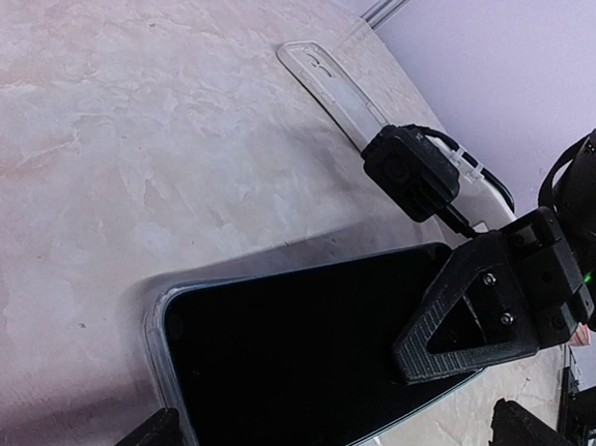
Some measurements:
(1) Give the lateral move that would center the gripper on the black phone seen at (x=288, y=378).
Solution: 1.6 centimeters left
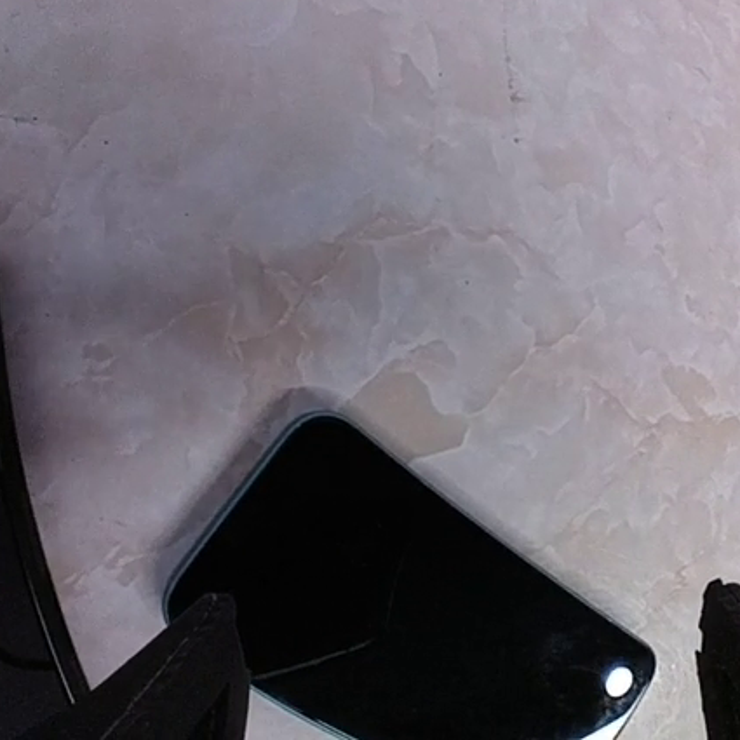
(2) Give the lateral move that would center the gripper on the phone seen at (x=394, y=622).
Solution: 1.9 centimeters left
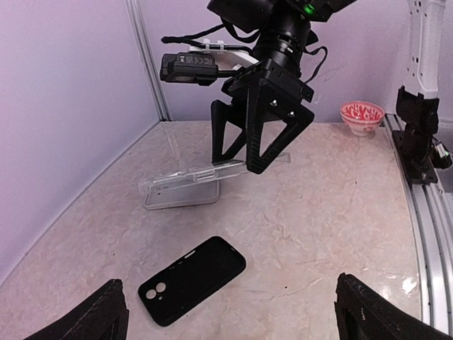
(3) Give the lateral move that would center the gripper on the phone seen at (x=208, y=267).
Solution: 2.7 centimeters left
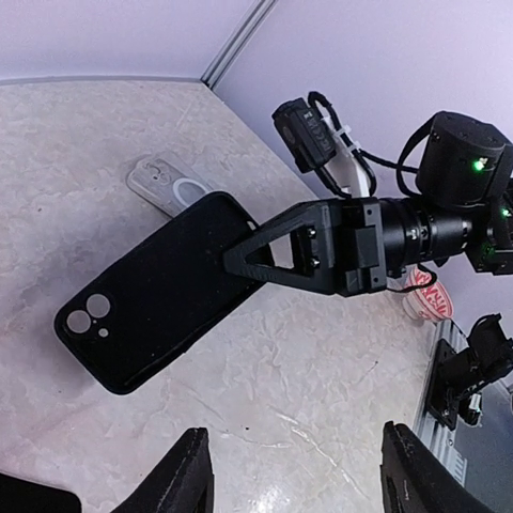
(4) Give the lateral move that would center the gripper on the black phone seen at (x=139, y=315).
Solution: 10.0 centimeters left
